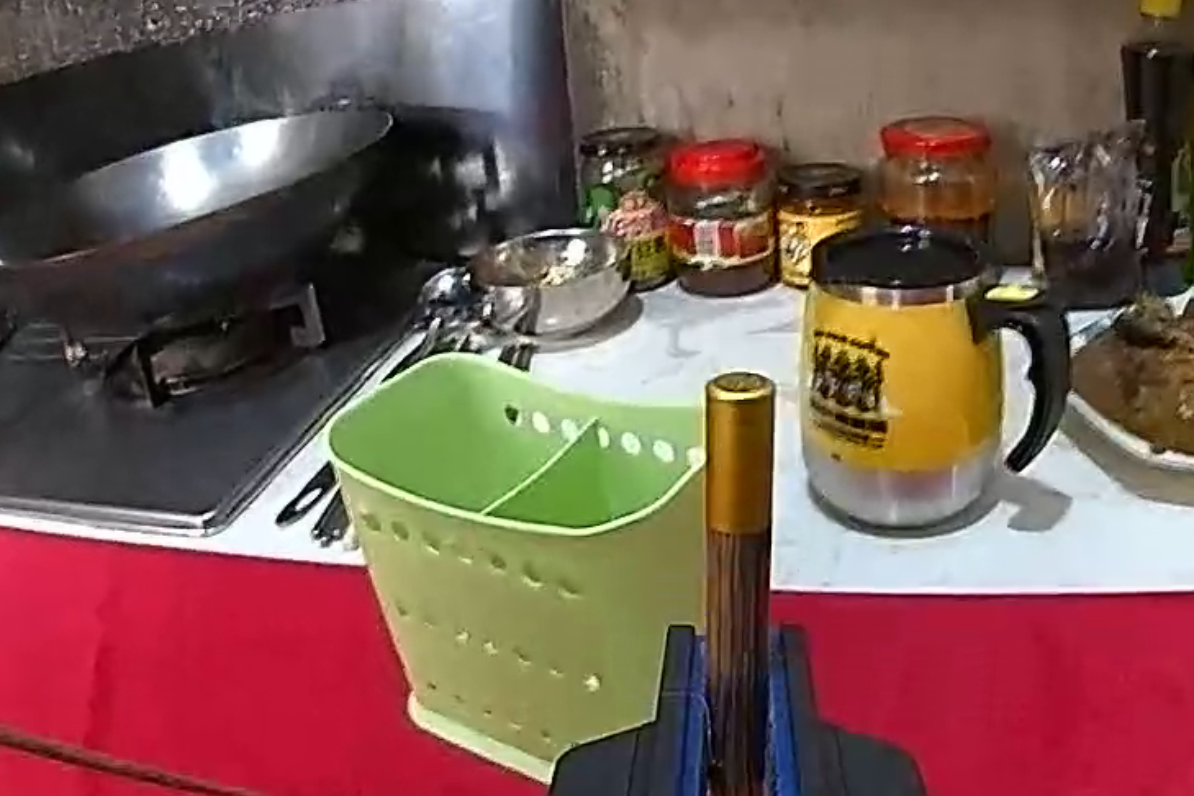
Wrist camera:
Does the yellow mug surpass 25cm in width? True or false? false
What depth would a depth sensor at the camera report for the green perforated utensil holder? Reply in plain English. It's roughly 40.2cm from the lens.
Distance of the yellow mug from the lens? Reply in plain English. Close to 44.4cm.
